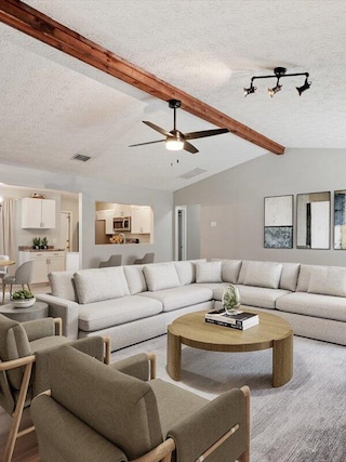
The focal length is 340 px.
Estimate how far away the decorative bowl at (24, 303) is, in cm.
344.1
